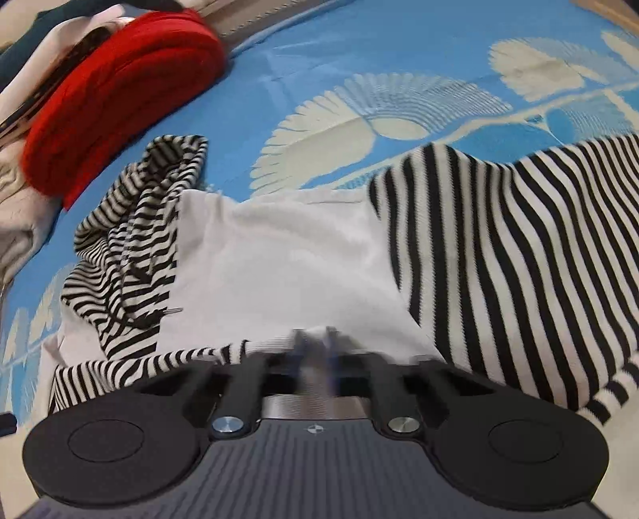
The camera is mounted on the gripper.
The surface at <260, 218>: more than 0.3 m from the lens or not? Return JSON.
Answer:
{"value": false}
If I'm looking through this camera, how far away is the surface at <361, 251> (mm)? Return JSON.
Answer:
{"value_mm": 188}
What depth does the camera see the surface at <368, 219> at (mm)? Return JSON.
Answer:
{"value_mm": 198}
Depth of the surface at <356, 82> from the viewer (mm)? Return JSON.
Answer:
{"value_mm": 309}
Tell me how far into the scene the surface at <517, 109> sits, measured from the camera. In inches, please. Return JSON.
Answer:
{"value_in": 8.0}
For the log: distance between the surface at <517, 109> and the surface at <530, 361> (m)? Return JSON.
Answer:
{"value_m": 0.227}
